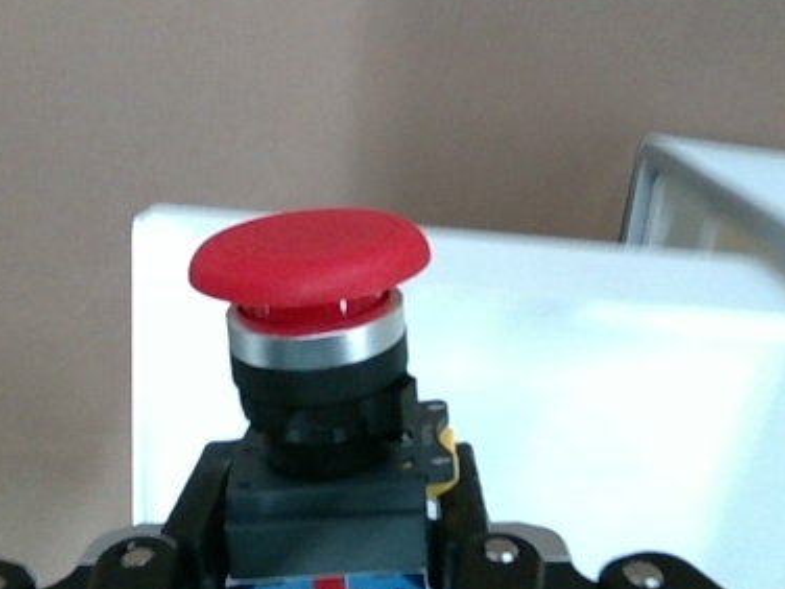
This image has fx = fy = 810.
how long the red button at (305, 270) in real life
3.9 centimeters
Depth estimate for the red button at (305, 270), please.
12.7 centimeters
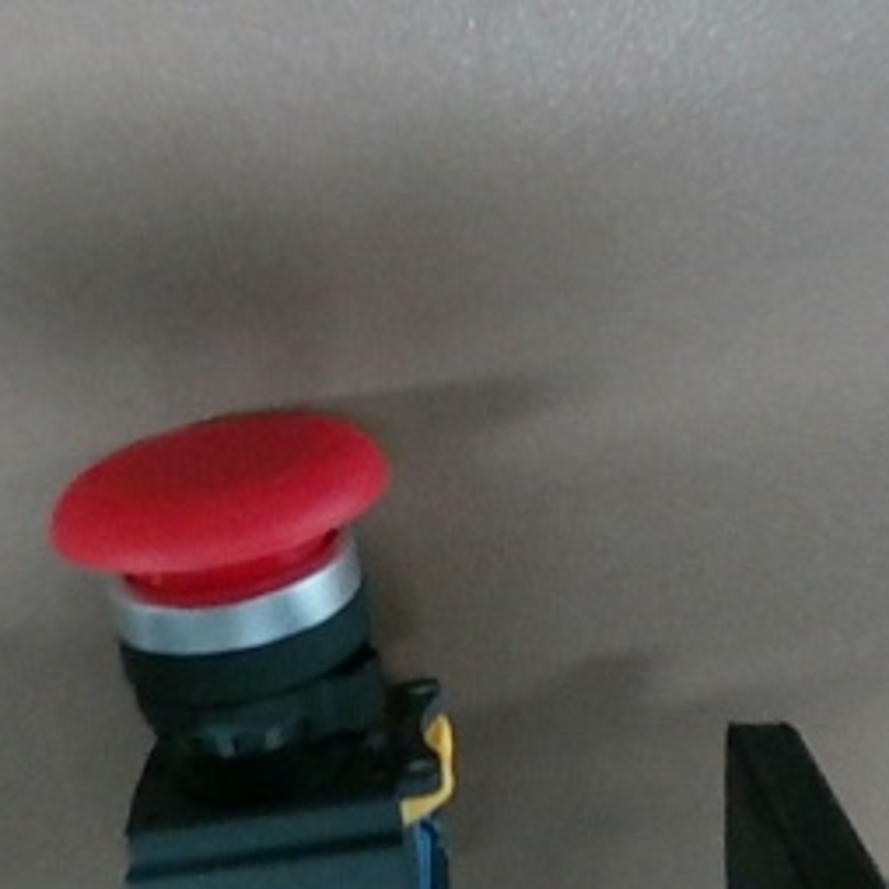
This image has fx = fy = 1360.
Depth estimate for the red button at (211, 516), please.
15.8 centimeters
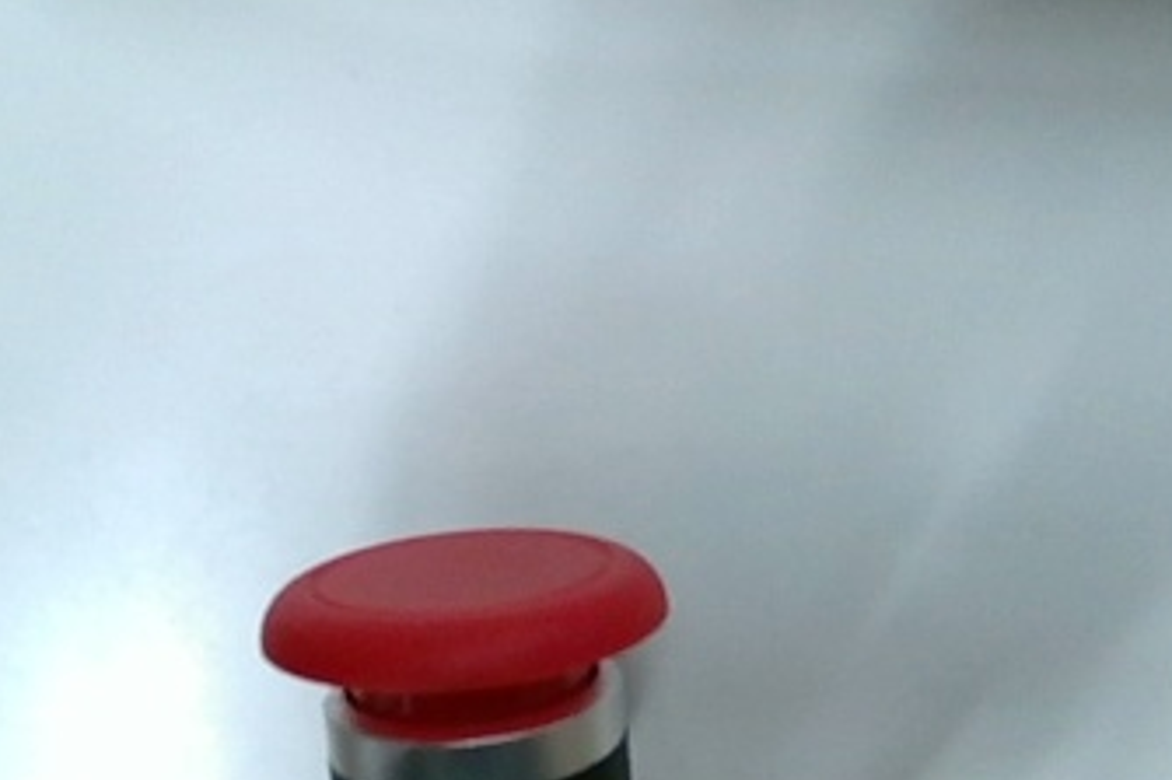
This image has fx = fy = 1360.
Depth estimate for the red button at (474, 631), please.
13.2 centimeters
